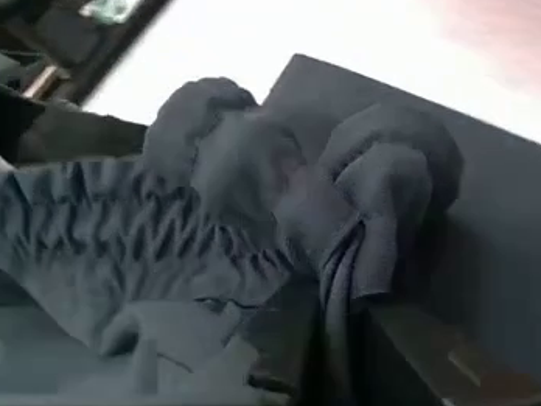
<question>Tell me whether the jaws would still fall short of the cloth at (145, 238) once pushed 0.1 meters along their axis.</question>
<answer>no</answer>
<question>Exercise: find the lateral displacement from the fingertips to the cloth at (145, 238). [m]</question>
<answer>left by 0.054 meters</answer>
